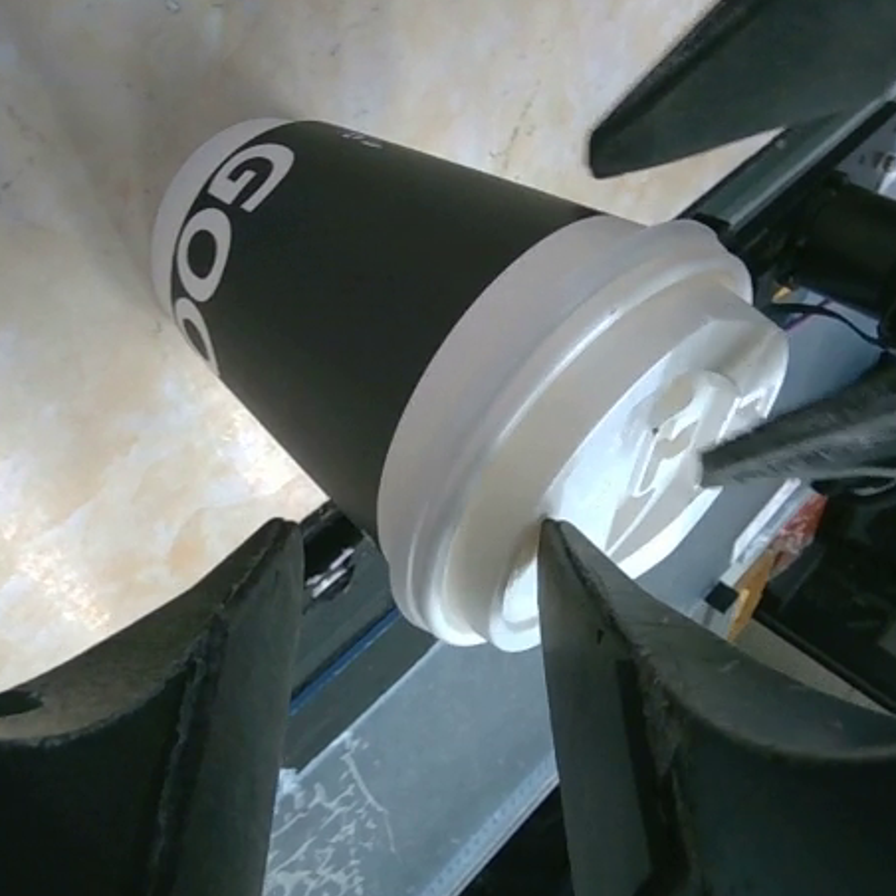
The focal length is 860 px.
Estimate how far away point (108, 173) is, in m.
0.184
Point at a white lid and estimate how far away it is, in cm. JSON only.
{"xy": [609, 361], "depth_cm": 12.7}
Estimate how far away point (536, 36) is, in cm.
25.9
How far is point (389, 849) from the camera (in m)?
0.556
